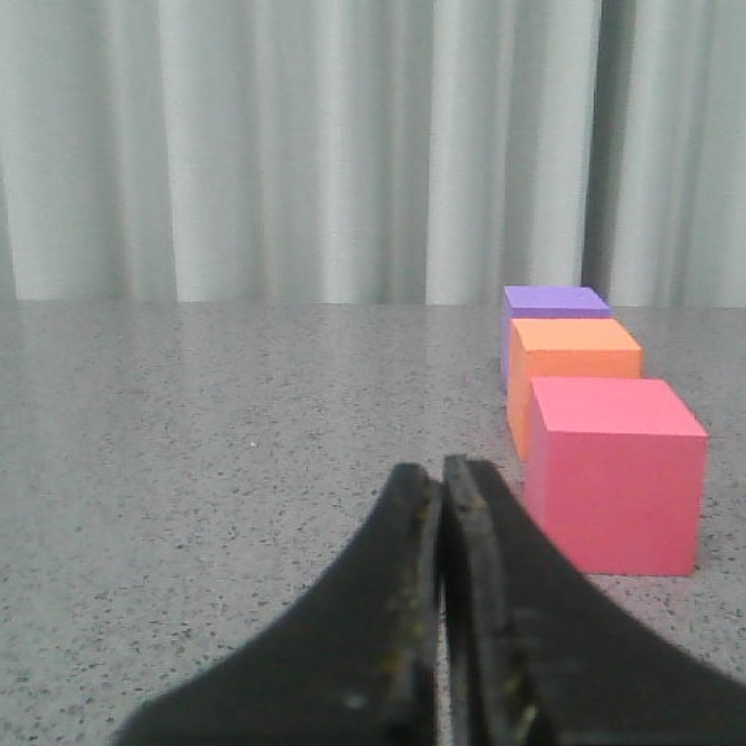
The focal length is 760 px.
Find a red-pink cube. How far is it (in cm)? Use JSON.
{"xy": [616, 443], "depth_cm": 28.6}
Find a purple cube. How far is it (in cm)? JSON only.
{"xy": [526, 302], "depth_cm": 48.6}
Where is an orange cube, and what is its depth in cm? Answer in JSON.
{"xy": [588, 348], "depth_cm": 38.4}
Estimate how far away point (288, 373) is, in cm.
52.5
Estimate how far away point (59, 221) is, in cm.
70.0
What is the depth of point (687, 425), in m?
0.293
